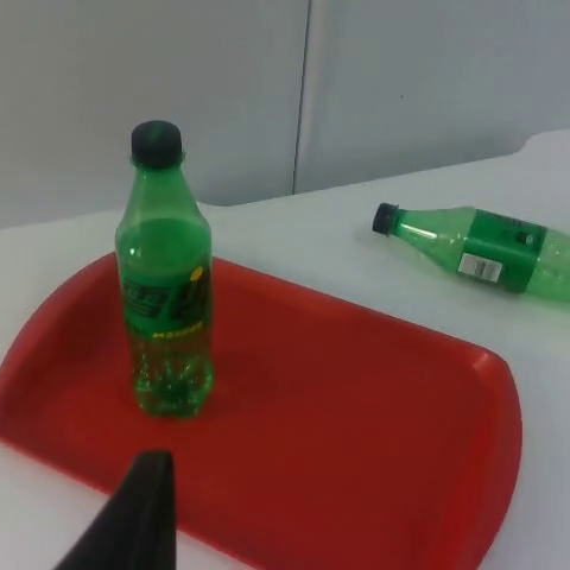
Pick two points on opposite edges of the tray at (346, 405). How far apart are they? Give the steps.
Real span ≈ 38.0 cm
Edges: (16, 339), (509, 505)
Span in pixels = √((509 − 16)² + (505 − 339)²) = 520 px
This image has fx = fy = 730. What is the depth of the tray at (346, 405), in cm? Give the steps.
Depth = focal length × real span / span in pixels = 730 × 38.0 / 520 = 53.3 cm
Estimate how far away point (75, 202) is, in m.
0.74
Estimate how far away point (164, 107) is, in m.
0.69
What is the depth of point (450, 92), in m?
0.78
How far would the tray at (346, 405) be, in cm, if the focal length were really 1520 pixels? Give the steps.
Depth = focal length × real span / span in pixels = 1520 × 38.0 / 520 = 111.1 cm
